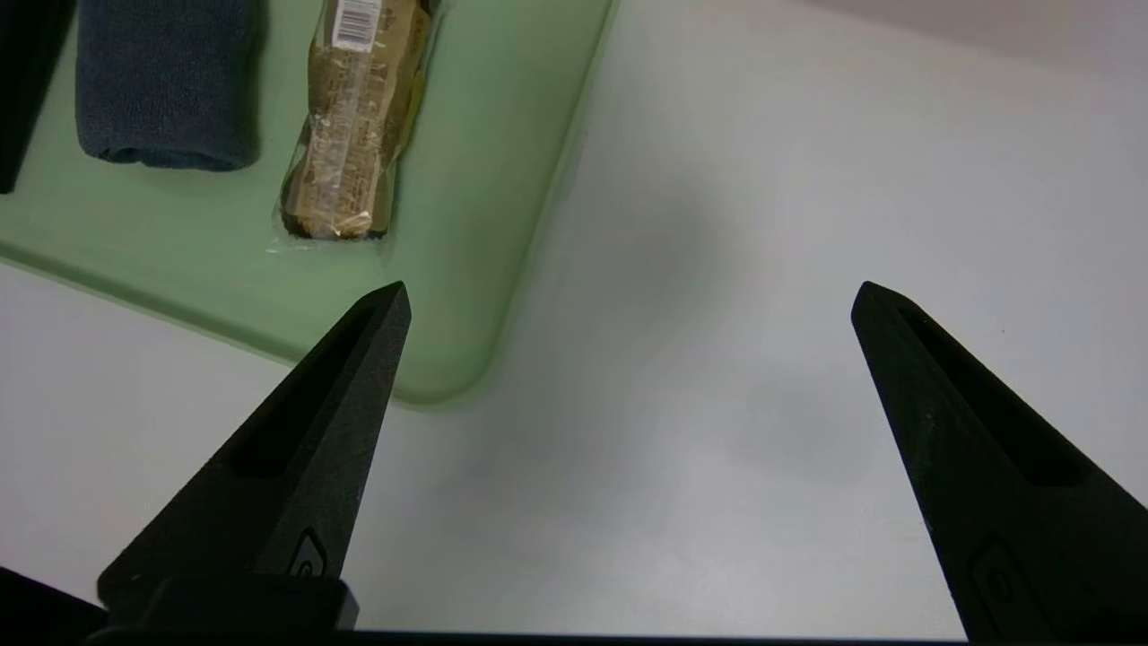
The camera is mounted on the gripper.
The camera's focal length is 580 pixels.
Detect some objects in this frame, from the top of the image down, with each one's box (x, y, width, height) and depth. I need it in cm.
1. green tray: [0, 0, 616, 406], 26.7 cm
2. dark blue rolled towel: [76, 0, 182, 170], 23.3 cm
3. brown plastic-wrapped snack package: [276, 0, 155, 240], 24.1 cm
4. black plastic object: [852, 283, 296, 359], 6.7 cm
5. black plastic object: [98, 284, 313, 340], 6.8 cm

